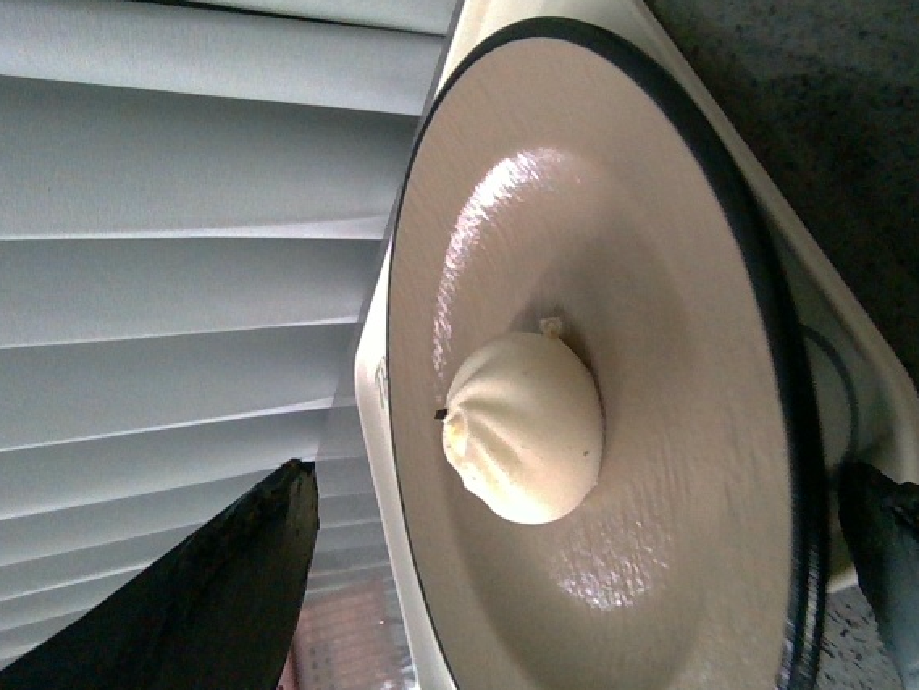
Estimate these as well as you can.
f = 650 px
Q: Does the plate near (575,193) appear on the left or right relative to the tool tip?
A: Right
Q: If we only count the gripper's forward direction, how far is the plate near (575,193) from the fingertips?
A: 0.097 metres
